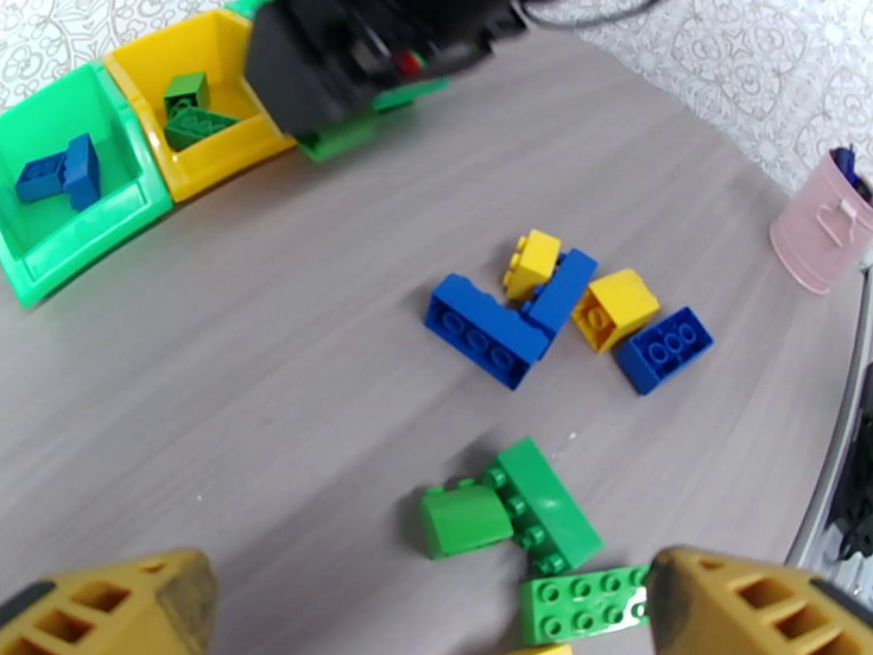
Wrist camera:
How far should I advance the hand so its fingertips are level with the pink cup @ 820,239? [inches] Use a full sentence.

Moving straight along its axis, the tool tip reaches the level of the pink cup @ 820,239 after 10.5 inches.

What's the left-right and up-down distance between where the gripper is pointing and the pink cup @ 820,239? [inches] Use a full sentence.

To face the pink cup @ 820,239 head-on, the hand should translate 14.1 inches to the right and 0.8 inches up.

